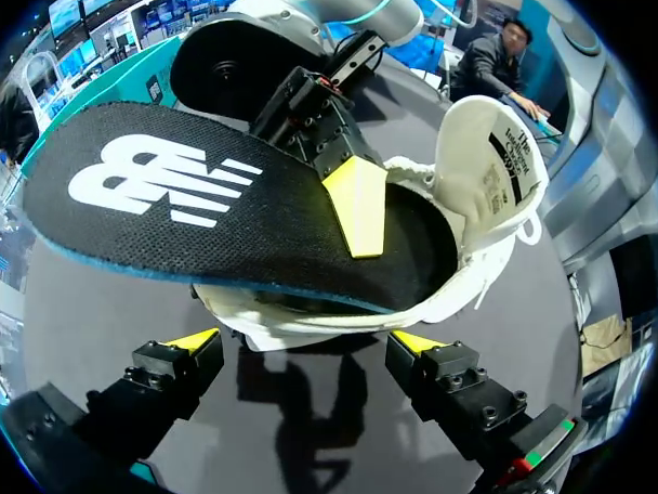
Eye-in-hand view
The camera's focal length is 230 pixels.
### From where this photo was taken, how far away is the point at (339,150)? [mm]
approx. 88 millimetres

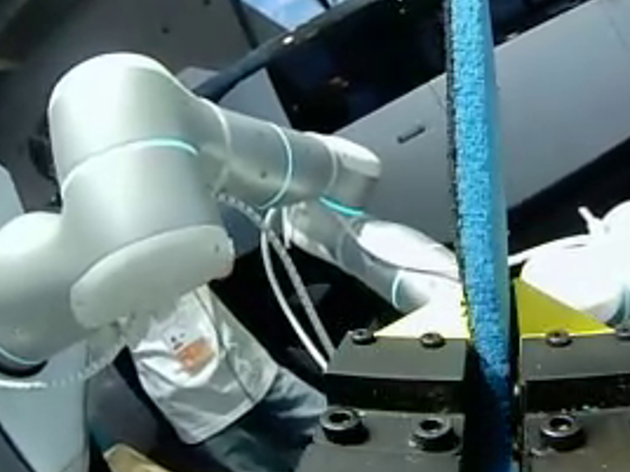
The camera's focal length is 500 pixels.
### From where this photo was taken, how far away is the point at (353,81)? [mm]
approx. 2629 millimetres

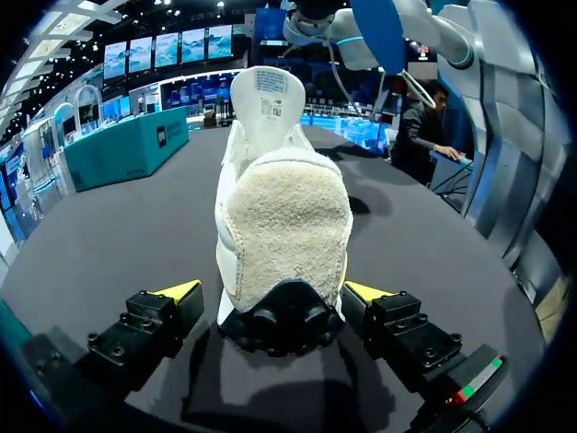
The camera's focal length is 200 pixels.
### From where this photo was taken, how far away is the point at (336,107)? [mm]
approx. 2329 millimetres

